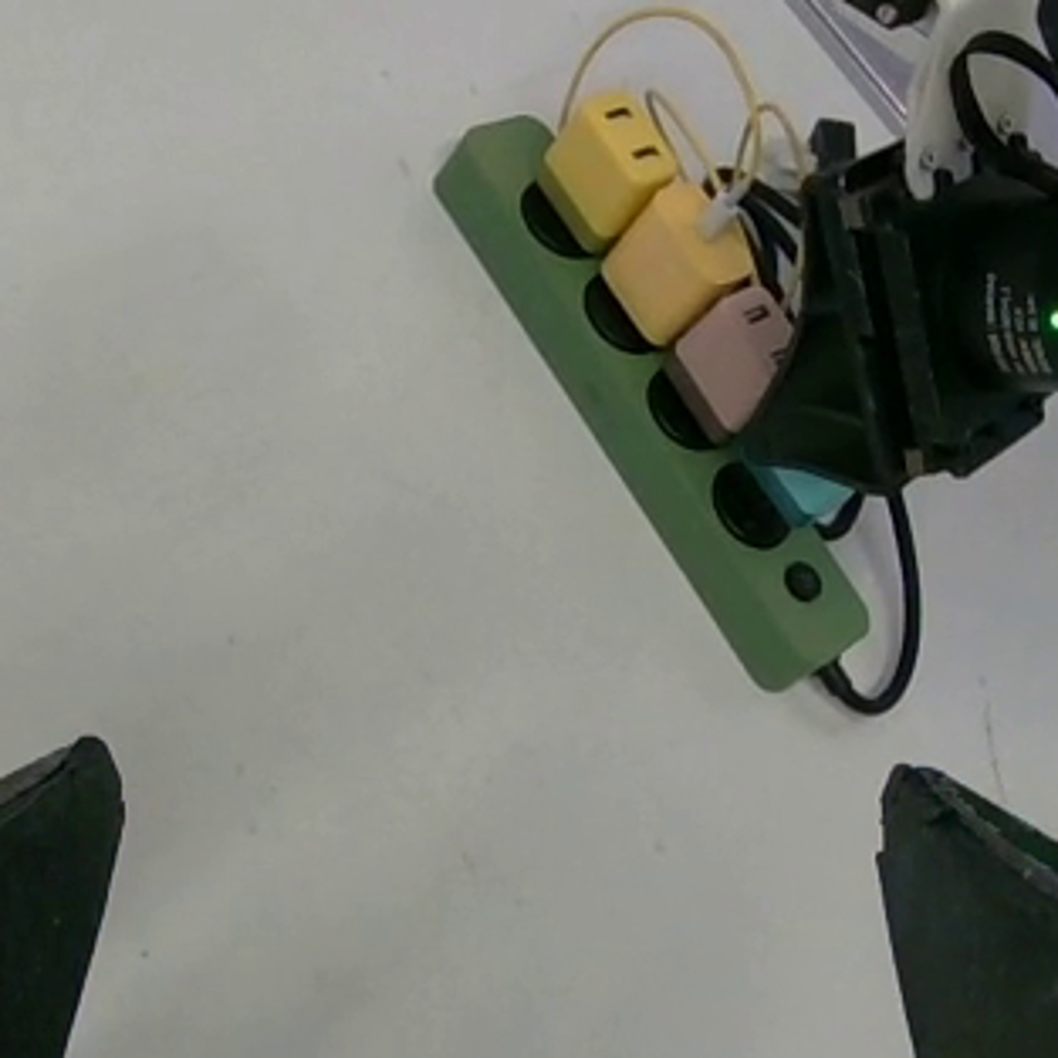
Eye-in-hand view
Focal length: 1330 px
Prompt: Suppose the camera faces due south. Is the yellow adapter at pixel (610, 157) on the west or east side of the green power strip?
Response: east

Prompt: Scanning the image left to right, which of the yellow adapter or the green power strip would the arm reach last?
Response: the green power strip

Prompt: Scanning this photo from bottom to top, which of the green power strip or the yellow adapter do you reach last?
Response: the yellow adapter

